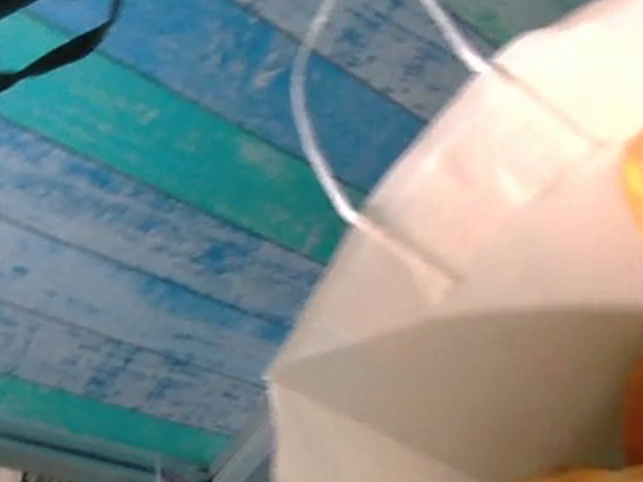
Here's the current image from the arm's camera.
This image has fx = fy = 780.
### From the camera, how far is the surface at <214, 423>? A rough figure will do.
0.82 metres

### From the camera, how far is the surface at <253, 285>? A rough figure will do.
0.72 metres

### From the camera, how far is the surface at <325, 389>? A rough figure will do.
0.29 metres

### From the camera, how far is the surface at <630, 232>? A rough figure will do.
0.29 metres

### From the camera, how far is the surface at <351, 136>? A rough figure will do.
0.64 metres

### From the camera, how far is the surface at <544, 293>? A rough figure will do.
0.31 metres

